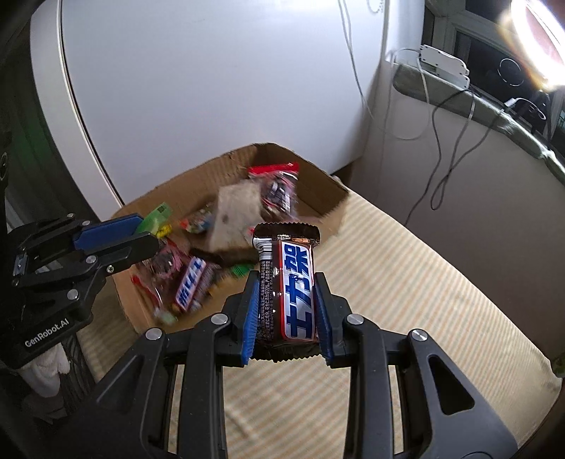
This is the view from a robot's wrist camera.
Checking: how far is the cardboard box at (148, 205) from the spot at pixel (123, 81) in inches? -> Around 6.4 inches.
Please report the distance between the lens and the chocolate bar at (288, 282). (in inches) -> 4.2 inches from the camera.
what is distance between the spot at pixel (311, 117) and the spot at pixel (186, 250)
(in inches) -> Just about 13.4 inches.
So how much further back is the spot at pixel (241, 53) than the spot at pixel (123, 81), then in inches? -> Just about 2.9 inches.
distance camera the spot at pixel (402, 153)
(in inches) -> Roughly 20.5 inches from the viewpoint.
